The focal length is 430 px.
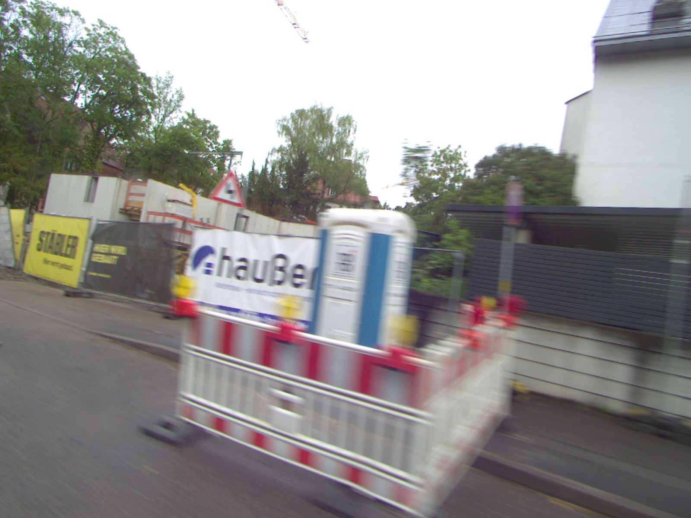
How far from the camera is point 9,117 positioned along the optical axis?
26.5m

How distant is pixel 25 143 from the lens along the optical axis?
95.0ft

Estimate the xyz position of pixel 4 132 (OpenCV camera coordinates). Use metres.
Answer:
(-21.87, -7.64, 26.91)

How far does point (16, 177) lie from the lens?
91.3 ft

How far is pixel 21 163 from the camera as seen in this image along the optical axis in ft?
88.3

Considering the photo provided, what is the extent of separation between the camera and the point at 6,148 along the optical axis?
2744 centimetres

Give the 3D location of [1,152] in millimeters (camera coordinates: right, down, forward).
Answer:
(-22155, -6484, 27015)

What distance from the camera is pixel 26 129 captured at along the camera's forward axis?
28.2 metres

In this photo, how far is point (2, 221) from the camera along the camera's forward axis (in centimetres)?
1271

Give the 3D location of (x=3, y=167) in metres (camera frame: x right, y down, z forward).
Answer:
(-21.57, -5.46, 26.47)

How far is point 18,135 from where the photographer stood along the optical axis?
103 feet

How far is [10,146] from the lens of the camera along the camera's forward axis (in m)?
26.8
